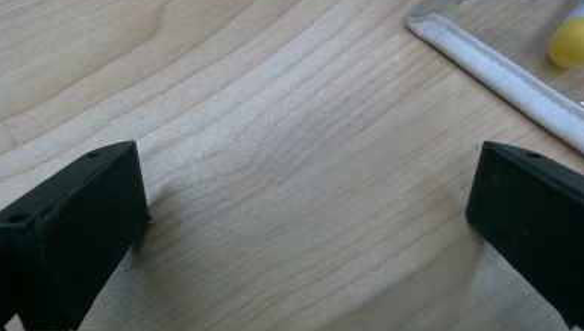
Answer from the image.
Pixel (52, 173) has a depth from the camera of 9.8 centimeters.
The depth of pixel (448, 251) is 9.3 centimeters.
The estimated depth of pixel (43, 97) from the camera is 10.8 centimeters.
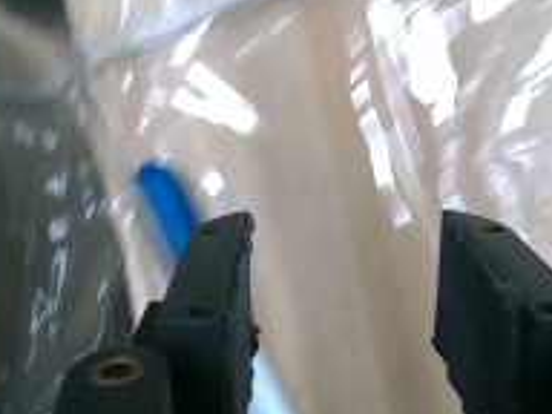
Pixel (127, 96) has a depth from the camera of 22.8 centimeters.
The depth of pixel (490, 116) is 21.7 centimeters.
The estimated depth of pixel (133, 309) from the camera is 22.7 centimeters.
